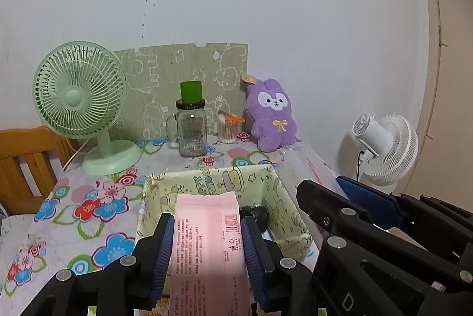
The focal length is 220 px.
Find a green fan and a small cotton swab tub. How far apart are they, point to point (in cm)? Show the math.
Green fan: pixel (81, 103), depth: about 36.8 cm
Small cotton swab tub: pixel (227, 127), depth: about 60.8 cm
Difference in the image plane: about 30.5 cm
Depth difference = 60.8 - 36.8 = 24.0 cm
Straight-line distance = sqrt(difference in the image plane^2 + depth difference^2) = sqrt(30.5^2 + 24.0^2) = 38.8 cm
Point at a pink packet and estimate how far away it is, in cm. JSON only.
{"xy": [208, 267], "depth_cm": 10.1}
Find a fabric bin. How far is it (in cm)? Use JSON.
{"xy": [288, 210], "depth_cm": 26.7}
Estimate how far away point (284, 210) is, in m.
0.278
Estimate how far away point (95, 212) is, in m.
0.386
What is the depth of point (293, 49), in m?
0.592
